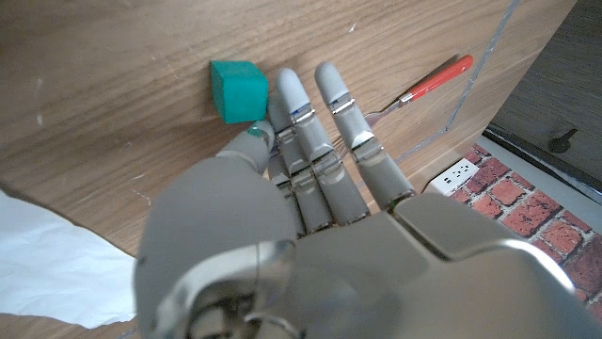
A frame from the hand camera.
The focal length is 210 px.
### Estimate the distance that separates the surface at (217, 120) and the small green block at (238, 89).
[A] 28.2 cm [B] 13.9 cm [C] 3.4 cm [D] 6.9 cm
C

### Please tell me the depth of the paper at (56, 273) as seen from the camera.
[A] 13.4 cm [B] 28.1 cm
A

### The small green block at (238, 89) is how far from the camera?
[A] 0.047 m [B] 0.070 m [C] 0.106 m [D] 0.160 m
C

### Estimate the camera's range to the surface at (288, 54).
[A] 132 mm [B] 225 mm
A

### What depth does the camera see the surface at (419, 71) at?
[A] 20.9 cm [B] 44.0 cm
A

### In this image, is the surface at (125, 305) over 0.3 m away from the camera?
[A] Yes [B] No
B

